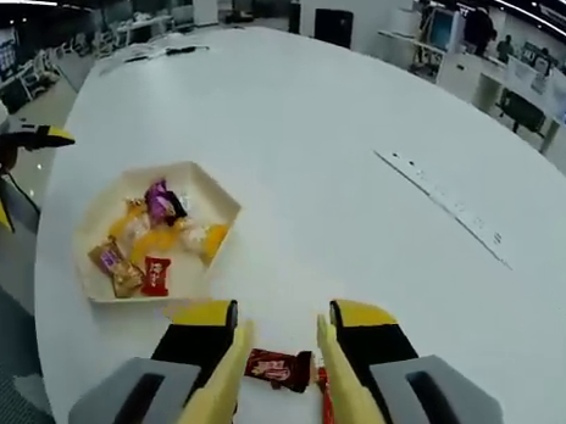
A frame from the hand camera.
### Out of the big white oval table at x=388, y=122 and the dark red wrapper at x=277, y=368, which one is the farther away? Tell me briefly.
The big white oval table, I'd say.

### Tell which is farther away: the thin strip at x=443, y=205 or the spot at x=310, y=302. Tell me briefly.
The farther one is the thin strip at x=443, y=205.

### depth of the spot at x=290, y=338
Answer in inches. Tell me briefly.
Close to 8.7in.

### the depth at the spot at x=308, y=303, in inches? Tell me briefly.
Somewhere near 9.7in.

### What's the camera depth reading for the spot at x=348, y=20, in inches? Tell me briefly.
81.2in.

